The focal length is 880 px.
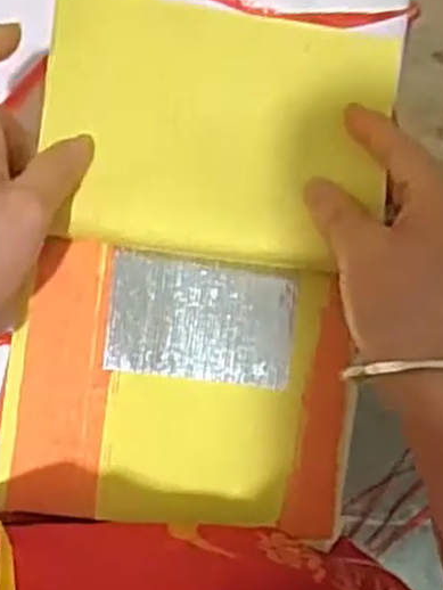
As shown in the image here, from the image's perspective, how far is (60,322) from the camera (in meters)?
0.400

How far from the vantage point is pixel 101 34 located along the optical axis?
0.412 metres

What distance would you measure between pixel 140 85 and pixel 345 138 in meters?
0.097

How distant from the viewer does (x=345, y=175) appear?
0.420 metres

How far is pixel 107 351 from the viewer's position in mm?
402

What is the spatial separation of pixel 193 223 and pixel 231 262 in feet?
0.083

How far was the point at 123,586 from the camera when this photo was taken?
286 mm

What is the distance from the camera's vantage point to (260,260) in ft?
1.376

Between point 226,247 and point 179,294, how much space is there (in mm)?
31

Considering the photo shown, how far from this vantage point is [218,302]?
416 mm

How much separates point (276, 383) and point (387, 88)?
14.2 cm

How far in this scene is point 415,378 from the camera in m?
0.357

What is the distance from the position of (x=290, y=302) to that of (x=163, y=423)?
0.269 feet

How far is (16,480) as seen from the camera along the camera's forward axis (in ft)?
1.280

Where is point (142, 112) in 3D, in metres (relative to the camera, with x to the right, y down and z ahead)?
(-0.037, -0.083, 0.416)

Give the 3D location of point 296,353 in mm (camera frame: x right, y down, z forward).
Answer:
(34, 28, 417)

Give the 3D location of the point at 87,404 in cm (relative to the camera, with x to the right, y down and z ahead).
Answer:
(-6.1, 5.0, 39.8)

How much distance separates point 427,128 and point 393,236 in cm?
105.0

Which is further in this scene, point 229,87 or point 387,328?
point 229,87
